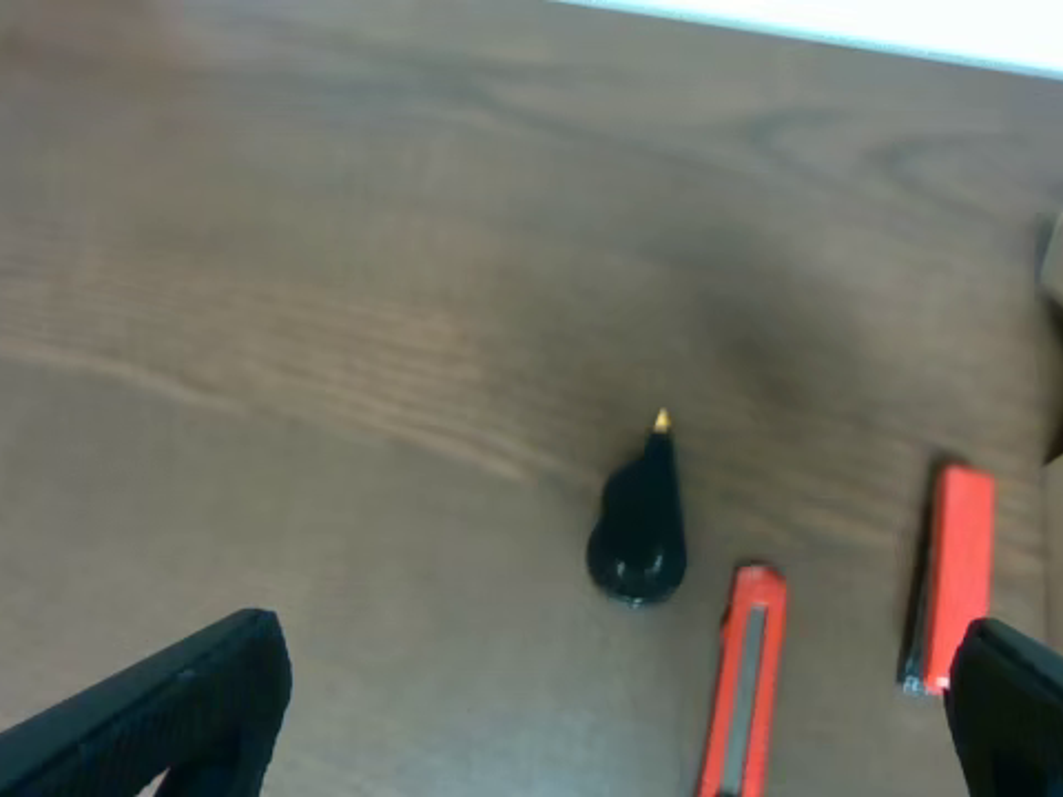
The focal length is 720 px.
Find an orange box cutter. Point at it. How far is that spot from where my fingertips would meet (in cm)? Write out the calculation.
Where the fingertips would meet: pixel (606, 655), depth ≈ 9.5 cm
Orange box cutter: pixel (738, 733), depth ≈ 30.7 cm
Forward = object depth - fingertip depth = 30.7 - 9.5 = 21.2 cm
Right of the fingertips ≈ 5.4 cm
Down from the fingertips ≈ 10.9 cm
Distance = √(forward² + right² + down²) = √(21.2² + 5.4² + 10.9²) = 24.4 cm
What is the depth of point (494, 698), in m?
0.321
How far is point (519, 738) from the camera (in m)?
0.314
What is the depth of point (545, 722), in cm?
31.7
